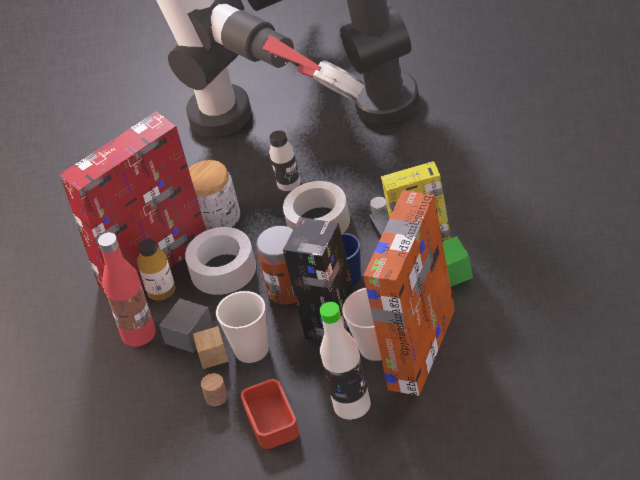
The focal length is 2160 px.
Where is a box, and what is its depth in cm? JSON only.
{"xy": [317, 272], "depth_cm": 345.6}
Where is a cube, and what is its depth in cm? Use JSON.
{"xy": [210, 347], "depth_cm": 355.9}
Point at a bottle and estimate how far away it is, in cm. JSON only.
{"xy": [283, 161], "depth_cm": 380.3}
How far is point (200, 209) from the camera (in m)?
3.762
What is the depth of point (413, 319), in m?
3.386
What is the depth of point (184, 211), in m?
3.720
